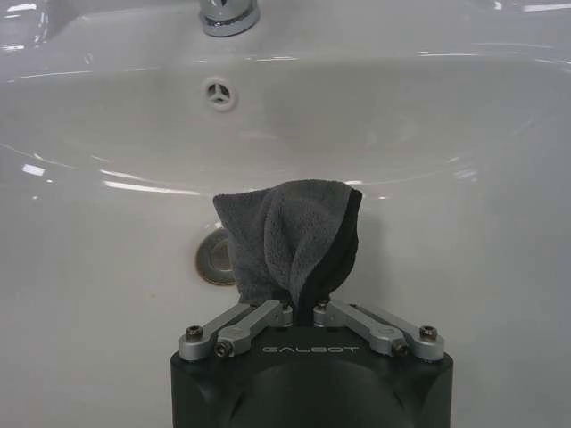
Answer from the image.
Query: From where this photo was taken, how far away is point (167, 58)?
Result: 10.8 inches
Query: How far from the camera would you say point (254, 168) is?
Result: 12.4 inches
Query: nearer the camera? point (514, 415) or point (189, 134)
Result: point (514, 415)
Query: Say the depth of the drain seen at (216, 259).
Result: 12.2 inches
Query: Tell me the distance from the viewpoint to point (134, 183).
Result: 13.3 inches
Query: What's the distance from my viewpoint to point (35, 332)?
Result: 11.7 inches
